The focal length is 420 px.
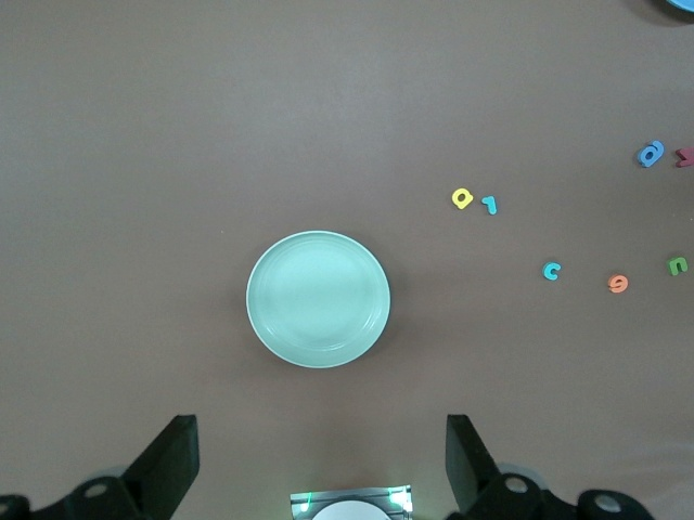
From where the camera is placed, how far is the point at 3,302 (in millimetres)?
596

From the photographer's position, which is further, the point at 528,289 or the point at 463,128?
the point at 528,289

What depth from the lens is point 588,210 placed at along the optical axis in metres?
0.584

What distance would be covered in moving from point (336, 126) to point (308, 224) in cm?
13.7

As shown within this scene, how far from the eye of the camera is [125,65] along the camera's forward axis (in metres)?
0.534

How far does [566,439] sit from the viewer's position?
2.160 ft

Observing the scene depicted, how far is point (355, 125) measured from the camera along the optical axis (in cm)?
55.4

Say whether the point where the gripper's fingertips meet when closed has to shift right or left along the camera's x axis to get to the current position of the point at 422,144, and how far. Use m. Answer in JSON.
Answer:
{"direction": "right", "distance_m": 0.107}

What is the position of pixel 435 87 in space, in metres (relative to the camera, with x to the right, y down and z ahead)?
(0.111, -0.232, 0.546)

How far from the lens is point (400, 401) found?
0.639 m

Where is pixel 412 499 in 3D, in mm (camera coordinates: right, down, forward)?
(101, 382, 677)

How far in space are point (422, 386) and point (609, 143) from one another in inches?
16.96

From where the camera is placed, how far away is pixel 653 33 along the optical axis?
53.8cm

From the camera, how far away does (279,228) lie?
0.581 m

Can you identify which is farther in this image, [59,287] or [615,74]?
[59,287]

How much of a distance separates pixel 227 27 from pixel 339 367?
48.5 centimetres

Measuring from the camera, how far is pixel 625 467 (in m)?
0.671

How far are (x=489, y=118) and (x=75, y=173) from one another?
1.837 feet

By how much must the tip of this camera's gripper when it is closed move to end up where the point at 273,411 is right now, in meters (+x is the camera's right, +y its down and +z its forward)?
(-0.106, 0.161, 0.475)

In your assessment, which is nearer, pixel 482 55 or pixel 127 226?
pixel 482 55

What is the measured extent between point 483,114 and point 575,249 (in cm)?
23.3

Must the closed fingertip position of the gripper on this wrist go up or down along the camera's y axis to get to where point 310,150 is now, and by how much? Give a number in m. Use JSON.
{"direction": "up", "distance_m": 0.215}

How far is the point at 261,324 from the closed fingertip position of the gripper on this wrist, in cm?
44.5

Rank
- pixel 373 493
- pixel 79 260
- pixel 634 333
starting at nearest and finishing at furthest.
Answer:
pixel 79 260 < pixel 634 333 < pixel 373 493

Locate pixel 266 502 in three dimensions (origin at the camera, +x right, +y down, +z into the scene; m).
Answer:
(-0.136, 0.383, 0.672)

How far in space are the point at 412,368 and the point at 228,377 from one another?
276 millimetres

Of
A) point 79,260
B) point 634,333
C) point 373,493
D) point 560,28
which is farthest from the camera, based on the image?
point 373,493
